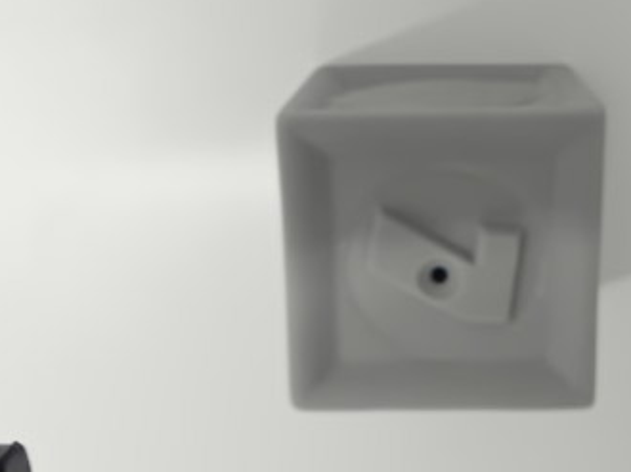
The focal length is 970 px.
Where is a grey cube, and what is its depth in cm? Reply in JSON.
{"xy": [444, 186], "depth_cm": 16.4}
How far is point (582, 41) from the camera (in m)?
0.206
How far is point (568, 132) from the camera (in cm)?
15.9
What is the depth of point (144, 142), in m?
0.214
